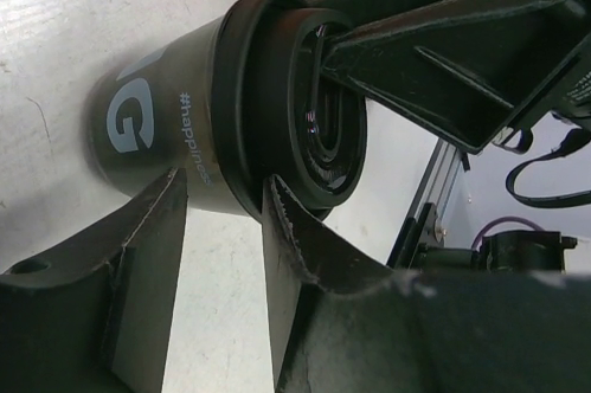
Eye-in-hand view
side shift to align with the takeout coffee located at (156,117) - left by 2.3 cm
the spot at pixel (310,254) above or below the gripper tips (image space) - below
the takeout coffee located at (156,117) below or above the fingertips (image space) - above
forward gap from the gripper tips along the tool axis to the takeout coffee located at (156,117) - 2.5 cm
